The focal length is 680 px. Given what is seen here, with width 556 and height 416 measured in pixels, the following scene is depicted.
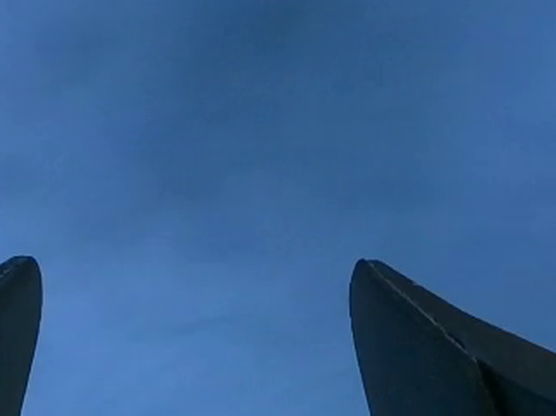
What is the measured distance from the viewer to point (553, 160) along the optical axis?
25.7 centimetres

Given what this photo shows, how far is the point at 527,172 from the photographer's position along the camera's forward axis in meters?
0.256

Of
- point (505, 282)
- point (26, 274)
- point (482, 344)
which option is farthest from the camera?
point (505, 282)

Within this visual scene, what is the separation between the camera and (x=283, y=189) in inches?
9.39

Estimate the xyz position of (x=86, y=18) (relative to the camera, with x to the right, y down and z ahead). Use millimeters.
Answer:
(-60, -60, 205)

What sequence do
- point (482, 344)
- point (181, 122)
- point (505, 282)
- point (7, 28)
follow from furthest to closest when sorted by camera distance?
point (505, 282)
point (181, 122)
point (7, 28)
point (482, 344)

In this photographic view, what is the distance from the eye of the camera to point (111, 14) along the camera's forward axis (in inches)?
8.13

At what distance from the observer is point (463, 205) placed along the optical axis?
10.06 inches

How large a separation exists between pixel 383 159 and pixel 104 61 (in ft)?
0.333

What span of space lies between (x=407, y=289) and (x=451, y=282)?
0.150m

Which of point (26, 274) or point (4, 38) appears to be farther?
point (4, 38)

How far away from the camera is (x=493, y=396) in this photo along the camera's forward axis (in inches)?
3.18

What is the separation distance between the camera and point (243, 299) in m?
0.250

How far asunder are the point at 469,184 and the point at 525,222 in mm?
29

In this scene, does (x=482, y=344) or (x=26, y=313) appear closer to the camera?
(x=482, y=344)

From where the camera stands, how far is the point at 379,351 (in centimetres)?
12.9

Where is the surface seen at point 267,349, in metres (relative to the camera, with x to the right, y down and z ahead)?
(-0.004, 0.053, 0.259)

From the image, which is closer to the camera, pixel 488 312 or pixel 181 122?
pixel 181 122

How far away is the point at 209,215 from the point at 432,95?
0.087m

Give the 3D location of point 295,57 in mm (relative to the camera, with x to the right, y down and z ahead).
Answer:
(5, -50, 224)

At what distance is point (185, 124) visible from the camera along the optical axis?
0.223 meters

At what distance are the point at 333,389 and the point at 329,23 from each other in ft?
0.459

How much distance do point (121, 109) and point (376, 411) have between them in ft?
0.428
